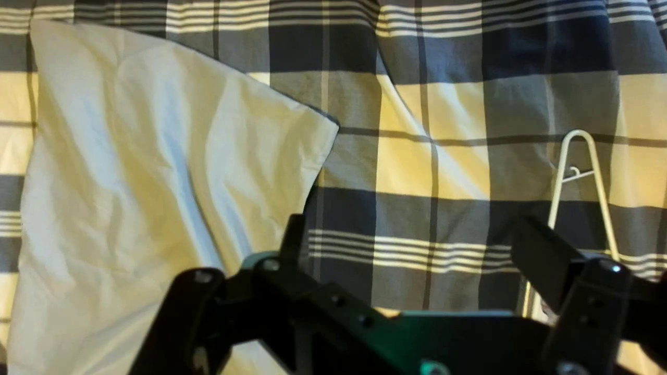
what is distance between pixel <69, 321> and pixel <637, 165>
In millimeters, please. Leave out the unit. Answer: 825
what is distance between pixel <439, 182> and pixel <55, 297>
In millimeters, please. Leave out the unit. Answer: 613
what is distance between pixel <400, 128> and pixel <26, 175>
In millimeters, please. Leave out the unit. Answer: 575
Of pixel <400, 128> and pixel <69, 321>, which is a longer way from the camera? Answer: pixel <69, 321>
